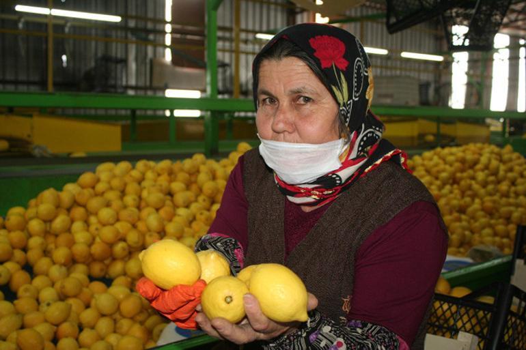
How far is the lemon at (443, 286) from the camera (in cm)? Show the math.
Edges: (443, 276), (443, 294)
Physical size ≈ 8.5 cm
Apparent size = 294 - 276 = 18 px
Focal length ≈ 490 px
Depth = focal length · physical size / apparent size = 490 · 8.5 / 18 = 231.4 cm
